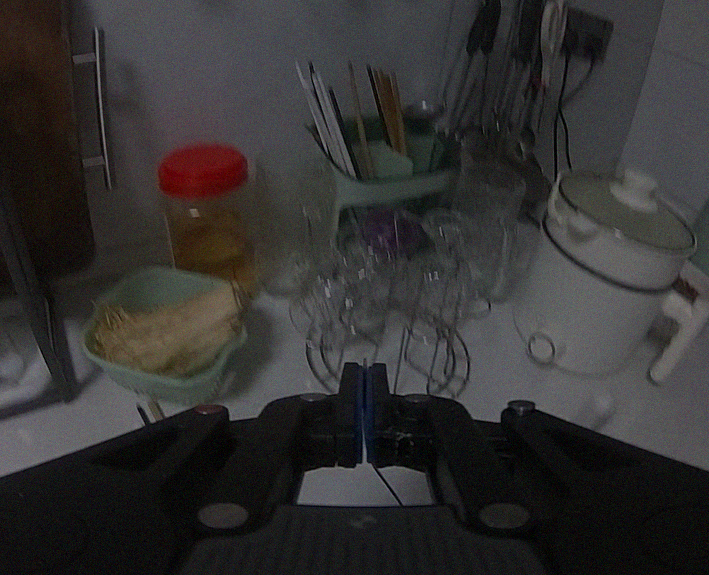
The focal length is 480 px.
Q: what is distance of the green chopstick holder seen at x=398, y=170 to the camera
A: 52.7 centimeters
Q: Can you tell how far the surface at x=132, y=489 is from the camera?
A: 6.3 centimeters
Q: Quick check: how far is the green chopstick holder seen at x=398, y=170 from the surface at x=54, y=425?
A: 44.7 centimeters
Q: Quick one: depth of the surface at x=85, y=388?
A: 40.2 centimeters
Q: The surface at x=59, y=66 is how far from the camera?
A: 33.1 centimeters
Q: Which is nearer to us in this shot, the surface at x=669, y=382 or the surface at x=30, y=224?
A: The surface at x=30, y=224
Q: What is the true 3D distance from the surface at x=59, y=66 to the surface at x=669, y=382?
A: 74.0 centimeters
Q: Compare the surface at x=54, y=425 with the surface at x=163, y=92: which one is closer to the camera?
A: The surface at x=54, y=425
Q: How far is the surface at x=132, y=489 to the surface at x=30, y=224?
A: 40.9 centimeters
